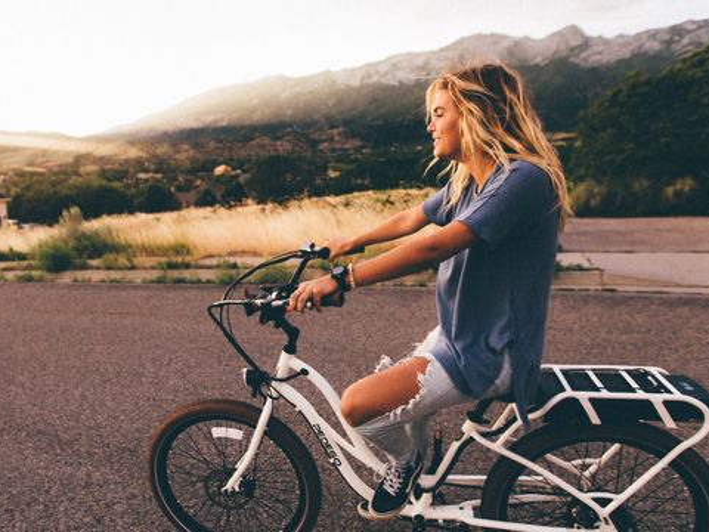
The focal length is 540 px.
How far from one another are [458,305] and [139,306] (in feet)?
19.2

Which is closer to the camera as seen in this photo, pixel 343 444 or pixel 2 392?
pixel 343 444

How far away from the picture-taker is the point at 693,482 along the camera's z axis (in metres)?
2.13

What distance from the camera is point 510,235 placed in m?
1.90

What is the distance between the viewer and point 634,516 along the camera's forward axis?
2515mm

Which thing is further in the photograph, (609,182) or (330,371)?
(609,182)

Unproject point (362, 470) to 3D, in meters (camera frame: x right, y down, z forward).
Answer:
(0.04, 1.08, 2.89)

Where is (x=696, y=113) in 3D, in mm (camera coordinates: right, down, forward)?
(9299, -4203, 16157)

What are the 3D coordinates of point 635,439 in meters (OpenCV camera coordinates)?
(0.99, 0.62, 2.06)

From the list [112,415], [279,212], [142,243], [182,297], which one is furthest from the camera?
[279,212]

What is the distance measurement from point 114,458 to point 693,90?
18.0m

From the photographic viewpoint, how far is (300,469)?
232cm

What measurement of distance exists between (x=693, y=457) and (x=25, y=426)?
13.1 ft

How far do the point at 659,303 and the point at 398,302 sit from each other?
2.74 meters

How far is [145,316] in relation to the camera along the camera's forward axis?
640 centimetres

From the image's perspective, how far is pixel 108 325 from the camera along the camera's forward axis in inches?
240

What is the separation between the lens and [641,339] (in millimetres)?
5192

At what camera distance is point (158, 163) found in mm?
69125

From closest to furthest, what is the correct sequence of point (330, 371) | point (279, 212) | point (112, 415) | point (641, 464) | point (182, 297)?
point (641, 464)
point (112, 415)
point (330, 371)
point (182, 297)
point (279, 212)

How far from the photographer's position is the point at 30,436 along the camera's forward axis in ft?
11.8

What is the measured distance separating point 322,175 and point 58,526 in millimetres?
26553

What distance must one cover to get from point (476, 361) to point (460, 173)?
0.79 metres

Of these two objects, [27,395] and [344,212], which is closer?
[27,395]
